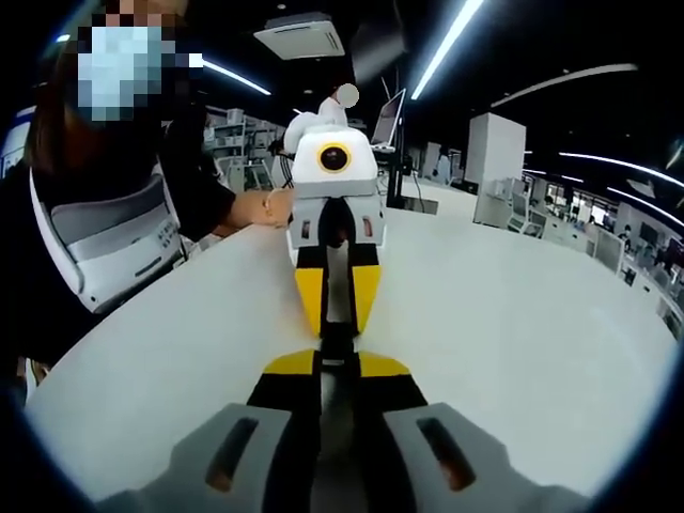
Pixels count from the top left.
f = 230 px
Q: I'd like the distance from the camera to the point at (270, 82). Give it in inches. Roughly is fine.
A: 140 inches
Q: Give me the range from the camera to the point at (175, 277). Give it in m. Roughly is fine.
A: 0.19 metres
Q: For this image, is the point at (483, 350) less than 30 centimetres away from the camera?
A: Yes
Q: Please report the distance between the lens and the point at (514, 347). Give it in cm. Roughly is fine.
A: 14 centimetres
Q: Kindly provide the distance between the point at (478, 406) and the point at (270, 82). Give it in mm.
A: 5333 millimetres
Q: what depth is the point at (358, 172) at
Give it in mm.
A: 179 millimetres
